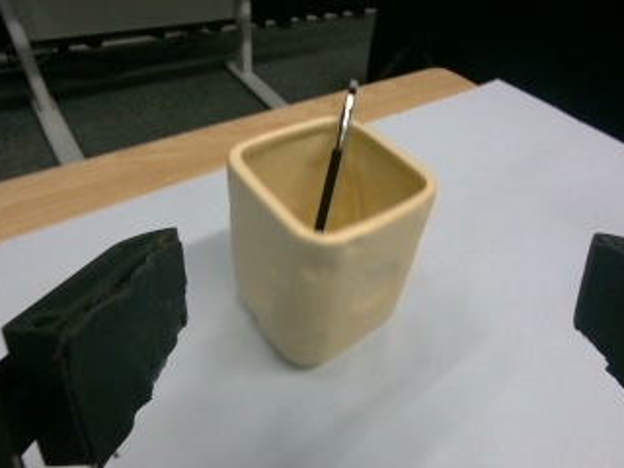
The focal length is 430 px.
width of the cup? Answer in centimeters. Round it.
12
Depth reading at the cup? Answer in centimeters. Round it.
18
